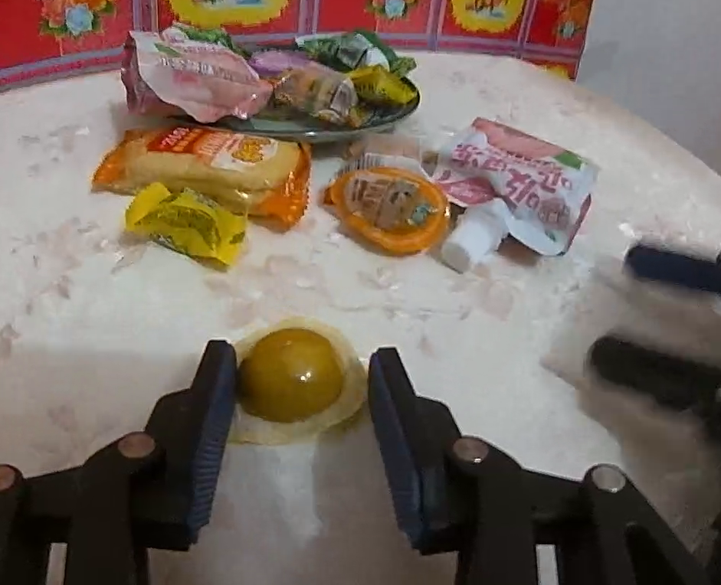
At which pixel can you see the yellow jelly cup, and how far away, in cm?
(290, 384), 11.5 cm

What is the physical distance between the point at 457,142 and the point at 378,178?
49 millimetres

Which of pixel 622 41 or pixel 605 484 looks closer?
pixel 605 484

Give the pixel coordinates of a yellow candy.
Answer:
[184, 218]

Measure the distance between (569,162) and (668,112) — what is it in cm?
92.2

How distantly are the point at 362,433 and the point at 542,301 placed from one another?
0.093 meters

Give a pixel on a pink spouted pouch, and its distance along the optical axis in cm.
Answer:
(520, 187), 18.2 cm

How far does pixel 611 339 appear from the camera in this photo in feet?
0.454

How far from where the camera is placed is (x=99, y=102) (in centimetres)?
25.3

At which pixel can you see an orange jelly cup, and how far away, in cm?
[389,206], 17.8 cm

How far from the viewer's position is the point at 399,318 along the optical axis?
6.22 inches

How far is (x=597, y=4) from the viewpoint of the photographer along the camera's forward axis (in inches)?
20.49

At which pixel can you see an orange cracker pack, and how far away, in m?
(203, 168), 0.171 m

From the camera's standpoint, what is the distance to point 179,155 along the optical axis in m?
0.174

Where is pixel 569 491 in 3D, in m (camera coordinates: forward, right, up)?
(0.077, 0.041, -0.039)

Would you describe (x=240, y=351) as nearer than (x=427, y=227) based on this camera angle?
Yes

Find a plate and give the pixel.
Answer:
[394, 115]

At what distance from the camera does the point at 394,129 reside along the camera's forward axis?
0.873 ft

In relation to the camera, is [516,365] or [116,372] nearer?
[116,372]

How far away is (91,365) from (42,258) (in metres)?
0.059

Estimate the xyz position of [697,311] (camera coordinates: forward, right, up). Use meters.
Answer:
(0.187, 0.167, -0.015)

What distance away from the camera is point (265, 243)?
175mm

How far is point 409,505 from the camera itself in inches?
3.04
